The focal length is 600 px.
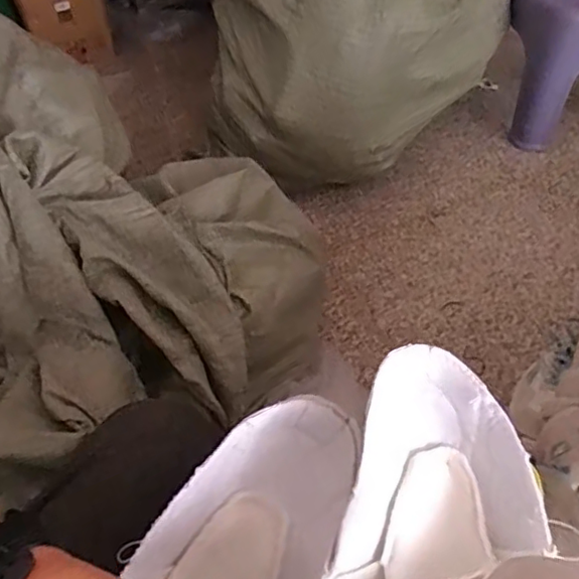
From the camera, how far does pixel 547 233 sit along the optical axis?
1.200 m

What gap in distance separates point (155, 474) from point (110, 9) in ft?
4.842

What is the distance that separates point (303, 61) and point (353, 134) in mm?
167

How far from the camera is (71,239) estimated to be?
2.590 feet

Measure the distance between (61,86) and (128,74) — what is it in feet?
2.057

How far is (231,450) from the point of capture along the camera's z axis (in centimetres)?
43.3

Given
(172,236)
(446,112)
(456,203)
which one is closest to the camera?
(172,236)

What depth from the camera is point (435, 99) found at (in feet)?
3.971

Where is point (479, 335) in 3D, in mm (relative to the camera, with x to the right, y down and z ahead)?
(338, 80, 1053)

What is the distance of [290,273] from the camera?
902 millimetres

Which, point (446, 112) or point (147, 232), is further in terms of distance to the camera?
point (446, 112)

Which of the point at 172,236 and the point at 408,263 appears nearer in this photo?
the point at 172,236

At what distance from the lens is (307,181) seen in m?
1.242

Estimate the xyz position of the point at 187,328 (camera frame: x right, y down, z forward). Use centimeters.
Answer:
(-12.6, 4.8, 77.3)

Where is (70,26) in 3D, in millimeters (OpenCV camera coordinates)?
(-589, -715, 1636)

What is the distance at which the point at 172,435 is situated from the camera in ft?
1.689

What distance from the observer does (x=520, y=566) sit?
1.059ft

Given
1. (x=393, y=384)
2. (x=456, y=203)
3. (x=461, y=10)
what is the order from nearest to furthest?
(x=393, y=384), (x=461, y=10), (x=456, y=203)

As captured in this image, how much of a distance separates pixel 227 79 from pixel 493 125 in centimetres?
70.4

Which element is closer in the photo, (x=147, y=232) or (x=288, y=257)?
(x=147, y=232)

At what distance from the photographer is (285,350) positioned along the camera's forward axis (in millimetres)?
903

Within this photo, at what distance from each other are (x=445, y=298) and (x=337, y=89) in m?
0.435

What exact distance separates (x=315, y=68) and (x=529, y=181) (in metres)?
0.564
